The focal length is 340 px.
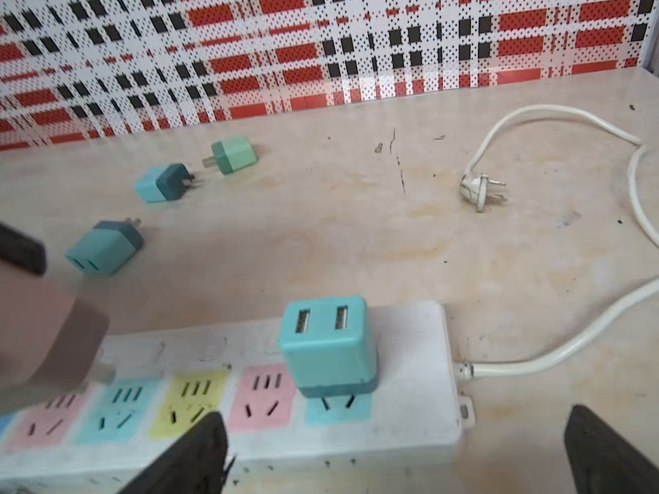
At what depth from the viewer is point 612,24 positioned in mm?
431

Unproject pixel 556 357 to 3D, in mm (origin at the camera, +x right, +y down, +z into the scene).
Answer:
(124, 57, 170)

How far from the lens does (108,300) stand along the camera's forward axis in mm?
342

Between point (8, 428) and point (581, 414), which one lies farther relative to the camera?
point (8, 428)

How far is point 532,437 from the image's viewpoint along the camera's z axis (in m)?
0.17

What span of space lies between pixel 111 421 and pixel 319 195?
0.24 metres

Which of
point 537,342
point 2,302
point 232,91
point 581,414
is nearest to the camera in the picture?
point 581,414

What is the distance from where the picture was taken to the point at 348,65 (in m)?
0.57

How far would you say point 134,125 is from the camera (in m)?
0.72

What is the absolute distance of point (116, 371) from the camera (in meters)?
0.24

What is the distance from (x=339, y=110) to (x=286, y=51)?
14.0 cm

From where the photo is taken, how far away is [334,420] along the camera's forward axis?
0.17 metres

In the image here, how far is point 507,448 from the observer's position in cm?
16.6

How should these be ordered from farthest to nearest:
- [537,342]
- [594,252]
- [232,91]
[232,91] → [594,252] → [537,342]

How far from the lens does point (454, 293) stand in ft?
0.79

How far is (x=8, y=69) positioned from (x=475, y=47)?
2.556ft

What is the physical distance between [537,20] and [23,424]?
67.3cm

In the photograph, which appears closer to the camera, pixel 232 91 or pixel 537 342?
pixel 537 342

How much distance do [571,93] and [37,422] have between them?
58.8cm

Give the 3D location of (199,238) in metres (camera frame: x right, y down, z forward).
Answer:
(-0.126, -0.008, 0.376)

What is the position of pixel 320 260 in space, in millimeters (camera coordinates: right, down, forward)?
(-5, 10, 305)

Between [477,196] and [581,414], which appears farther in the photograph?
[477,196]

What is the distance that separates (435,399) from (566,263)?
151 mm
